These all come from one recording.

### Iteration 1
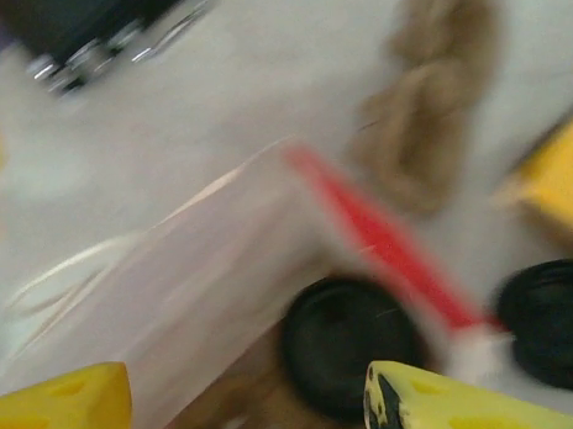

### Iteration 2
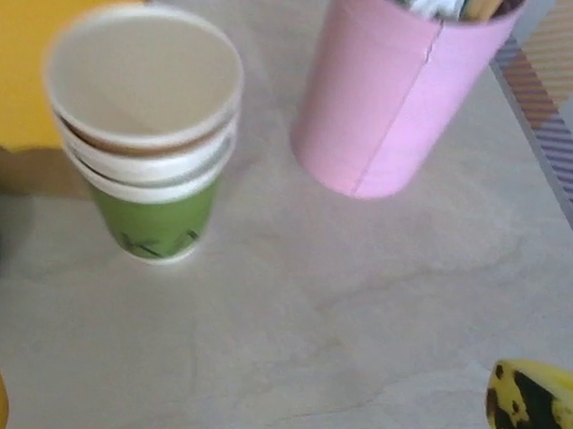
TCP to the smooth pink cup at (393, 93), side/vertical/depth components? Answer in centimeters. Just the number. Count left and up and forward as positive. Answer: (-8.6, +0.8, +20.8)
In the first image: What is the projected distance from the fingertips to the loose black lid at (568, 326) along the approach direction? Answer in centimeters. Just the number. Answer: 20.8
